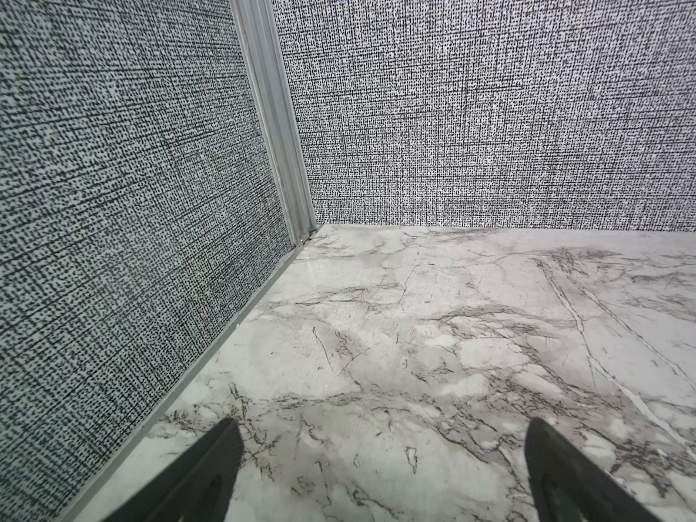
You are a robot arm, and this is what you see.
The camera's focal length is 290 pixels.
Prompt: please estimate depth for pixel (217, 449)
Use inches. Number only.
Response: 3.3

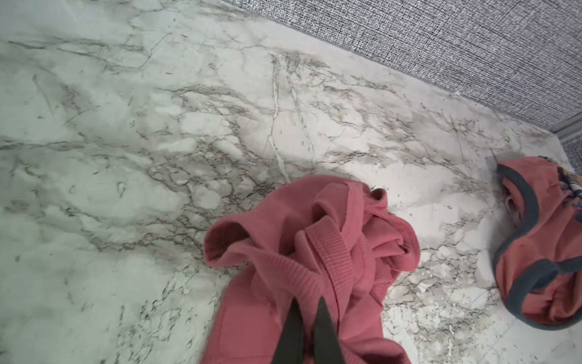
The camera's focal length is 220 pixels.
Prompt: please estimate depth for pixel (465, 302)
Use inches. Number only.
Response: 11.2

